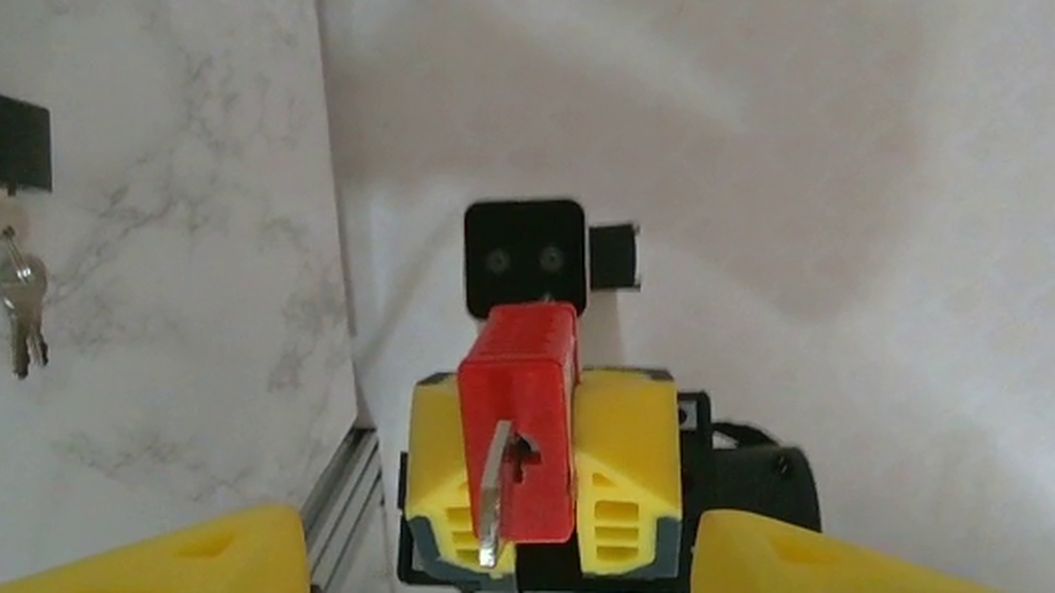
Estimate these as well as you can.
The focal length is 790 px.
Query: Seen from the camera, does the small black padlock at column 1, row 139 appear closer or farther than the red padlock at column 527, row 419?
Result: farther
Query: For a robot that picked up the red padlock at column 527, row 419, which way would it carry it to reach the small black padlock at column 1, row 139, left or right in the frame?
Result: left
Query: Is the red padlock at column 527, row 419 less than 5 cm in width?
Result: yep
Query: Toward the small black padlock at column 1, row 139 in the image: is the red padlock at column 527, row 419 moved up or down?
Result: up
